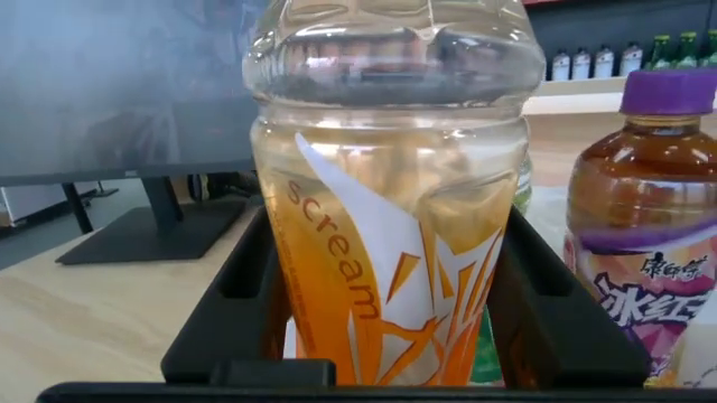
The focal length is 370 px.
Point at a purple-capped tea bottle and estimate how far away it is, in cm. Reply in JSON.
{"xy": [649, 224], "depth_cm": 15.2}
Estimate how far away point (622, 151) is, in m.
0.161
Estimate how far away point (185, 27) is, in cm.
49.4
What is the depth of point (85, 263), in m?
0.541
